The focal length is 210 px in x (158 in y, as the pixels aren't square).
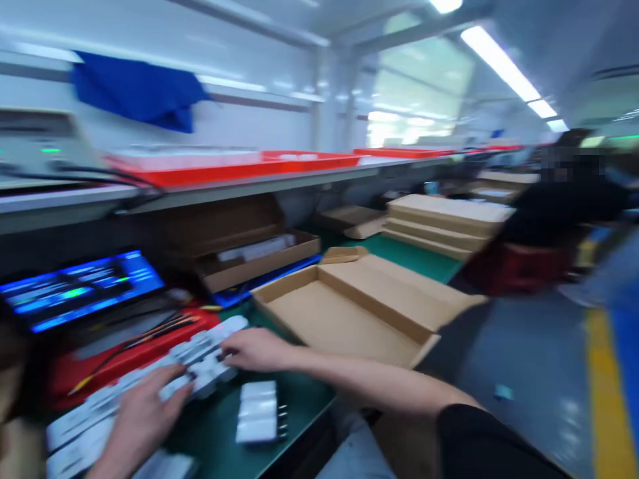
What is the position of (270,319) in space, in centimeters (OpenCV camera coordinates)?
(-13.0, 28.0, 54.9)

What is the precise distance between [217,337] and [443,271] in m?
0.84

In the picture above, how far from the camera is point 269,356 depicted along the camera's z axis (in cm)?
36.4

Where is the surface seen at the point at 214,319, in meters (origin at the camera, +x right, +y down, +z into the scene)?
(-0.287, 0.290, 0.558)

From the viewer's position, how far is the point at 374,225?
1.14 meters

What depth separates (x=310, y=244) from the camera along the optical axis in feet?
2.52

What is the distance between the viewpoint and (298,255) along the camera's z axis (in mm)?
754

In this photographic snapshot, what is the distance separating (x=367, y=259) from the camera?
0.85 metres

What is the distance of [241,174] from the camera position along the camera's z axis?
452 millimetres

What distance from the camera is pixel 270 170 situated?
0.50m

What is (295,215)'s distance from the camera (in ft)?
3.60

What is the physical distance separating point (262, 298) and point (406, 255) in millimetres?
664

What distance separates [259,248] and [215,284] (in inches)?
11.03

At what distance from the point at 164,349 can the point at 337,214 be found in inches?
41.14

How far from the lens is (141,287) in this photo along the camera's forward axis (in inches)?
20.13

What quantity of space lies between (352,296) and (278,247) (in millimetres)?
430

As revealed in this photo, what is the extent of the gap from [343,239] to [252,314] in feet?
2.12

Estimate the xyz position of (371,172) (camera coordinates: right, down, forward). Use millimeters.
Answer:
(200, -344, 845)
